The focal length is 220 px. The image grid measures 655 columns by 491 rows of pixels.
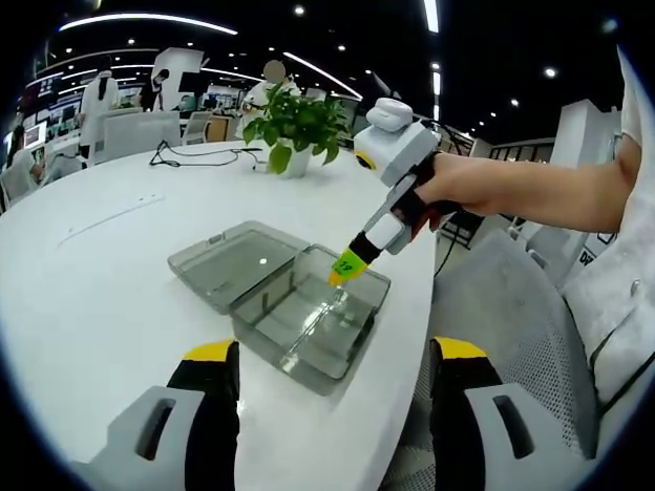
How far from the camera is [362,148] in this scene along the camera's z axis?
0.203m

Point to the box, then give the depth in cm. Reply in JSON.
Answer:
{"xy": [308, 341], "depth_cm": 22.0}

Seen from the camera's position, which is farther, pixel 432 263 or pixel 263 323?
pixel 432 263

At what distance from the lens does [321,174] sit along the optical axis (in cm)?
83.8

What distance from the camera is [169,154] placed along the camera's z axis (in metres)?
0.691

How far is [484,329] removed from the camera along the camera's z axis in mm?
208

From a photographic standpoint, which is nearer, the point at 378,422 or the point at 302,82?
the point at 378,422

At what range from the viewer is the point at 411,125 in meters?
0.180

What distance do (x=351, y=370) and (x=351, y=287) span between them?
0.395 feet

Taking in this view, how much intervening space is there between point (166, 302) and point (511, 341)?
0.393 m

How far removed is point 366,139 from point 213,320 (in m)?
0.246

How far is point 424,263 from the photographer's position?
0.435 m

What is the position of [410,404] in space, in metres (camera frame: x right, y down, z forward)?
(0.086, 0.167, 0.176)

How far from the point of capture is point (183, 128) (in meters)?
2.181

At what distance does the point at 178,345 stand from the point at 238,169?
0.637 m

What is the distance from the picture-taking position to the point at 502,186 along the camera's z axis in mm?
154

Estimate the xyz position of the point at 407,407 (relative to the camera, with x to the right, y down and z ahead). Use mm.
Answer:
(80, 164, 169)

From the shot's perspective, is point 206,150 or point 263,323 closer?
point 263,323
